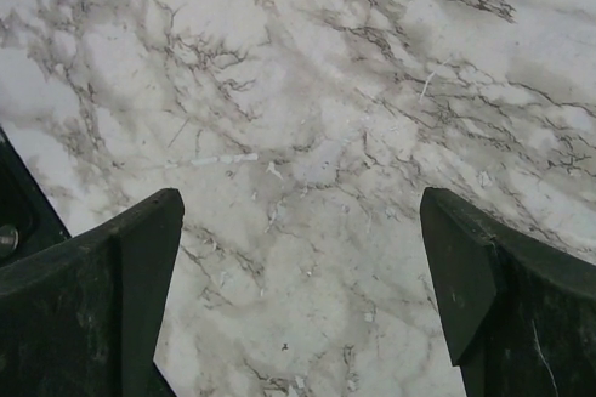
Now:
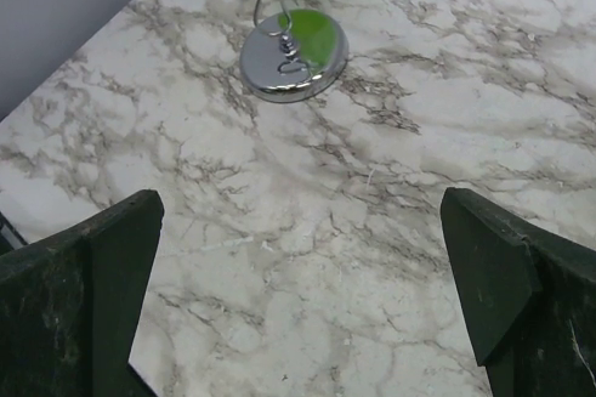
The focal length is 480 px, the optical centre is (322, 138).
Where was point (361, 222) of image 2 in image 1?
[406, 152]
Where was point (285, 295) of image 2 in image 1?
[294, 241]
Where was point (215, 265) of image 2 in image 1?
[208, 186]
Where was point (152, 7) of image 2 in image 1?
out of view
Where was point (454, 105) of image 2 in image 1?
out of view
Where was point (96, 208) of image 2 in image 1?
[73, 93]
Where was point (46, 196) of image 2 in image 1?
[20, 71]
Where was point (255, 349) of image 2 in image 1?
[251, 303]
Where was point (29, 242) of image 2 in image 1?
[4, 128]
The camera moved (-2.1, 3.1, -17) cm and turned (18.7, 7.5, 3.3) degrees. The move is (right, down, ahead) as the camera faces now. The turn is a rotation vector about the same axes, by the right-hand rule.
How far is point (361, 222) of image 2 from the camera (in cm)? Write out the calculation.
Same point in image 1: (406, 152)
Lens distortion: small
Corrected for the turn = (406, 152) rotated by (-18.7, -7.5, -3.3) degrees = (351, 311)
Shift in y = 311 - 222 = 89 px
Pixels from centre = 311 - 138 = 173 px
Depth = (focal length * move down - pixels from centre * move ahead) / shift = (480 * 3.1 - 173 * (-17)) / 89 = (1488 - (-2941)) / 89 = 4429 / 89 = 49.8 cm
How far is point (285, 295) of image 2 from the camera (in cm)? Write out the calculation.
Same point in image 1: (294, 241)
Lens distortion: small
Corrected for the turn = (294, 241) rotated by (-18.7, -7.5, -3.3) degrees = (233, 432)
Shift in y = 432 - 295 = 137 px
Pixels from centre = 432 - 138 = 294 px
Depth = (focal length * move down - pixels from centre * move ahead) / shift = (480 * 3.1 - 294 * (-17)) / 137 = (1488 - (-4998)) / 137 = 6486 / 137 = 47.3 cm
